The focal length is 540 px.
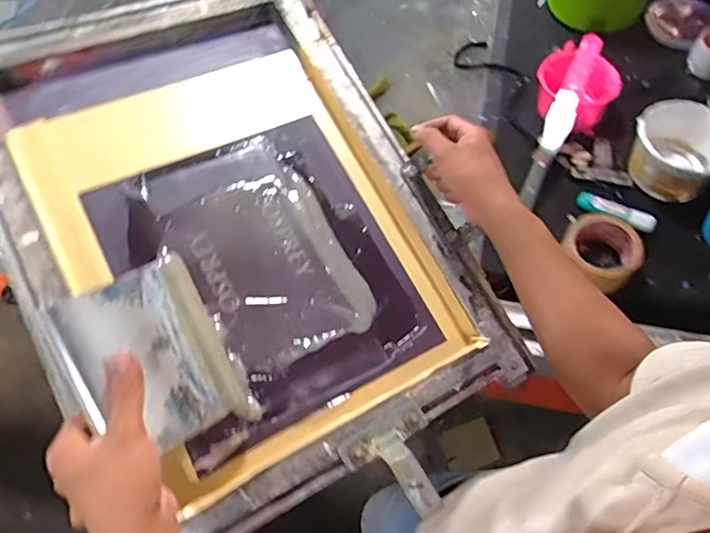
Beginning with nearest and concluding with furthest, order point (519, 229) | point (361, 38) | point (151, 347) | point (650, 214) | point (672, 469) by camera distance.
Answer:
point (672, 469) → point (151, 347) → point (519, 229) → point (650, 214) → point (361, 38)

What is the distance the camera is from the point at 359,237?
58.4cm

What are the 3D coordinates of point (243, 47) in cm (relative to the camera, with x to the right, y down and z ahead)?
(-13.4, -26.5, 66.5)

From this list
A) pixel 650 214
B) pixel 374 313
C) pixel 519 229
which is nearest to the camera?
pixel 519 229

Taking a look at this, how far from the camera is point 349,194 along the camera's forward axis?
611mm

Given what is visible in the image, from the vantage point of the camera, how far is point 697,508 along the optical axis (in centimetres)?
20.7

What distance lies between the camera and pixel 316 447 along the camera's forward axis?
47.9cm

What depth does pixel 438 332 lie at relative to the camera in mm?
564

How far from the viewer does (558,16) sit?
38.64 inches

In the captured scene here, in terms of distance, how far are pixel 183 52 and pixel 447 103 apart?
1.423 ft

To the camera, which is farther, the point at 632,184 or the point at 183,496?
the point at 632,184

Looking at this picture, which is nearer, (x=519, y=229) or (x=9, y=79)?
(x=519, y=229)

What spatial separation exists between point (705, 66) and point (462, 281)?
0.670 meters

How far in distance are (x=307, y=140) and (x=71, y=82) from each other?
0.861 feet

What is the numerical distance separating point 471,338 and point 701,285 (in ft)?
1.176

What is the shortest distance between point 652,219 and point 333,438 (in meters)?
0.543

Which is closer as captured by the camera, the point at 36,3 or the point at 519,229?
the point at 519,229

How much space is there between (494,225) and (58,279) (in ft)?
1.321

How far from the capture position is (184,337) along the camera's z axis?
17.73 inches

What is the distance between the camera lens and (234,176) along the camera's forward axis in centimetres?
59.9

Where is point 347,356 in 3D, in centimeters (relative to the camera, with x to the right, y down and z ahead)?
(-0.7, 8.9, 53.8)

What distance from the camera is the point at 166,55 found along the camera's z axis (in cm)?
64.6

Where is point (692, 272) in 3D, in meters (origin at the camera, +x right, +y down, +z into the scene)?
(0.445, 0.008, 0.687)
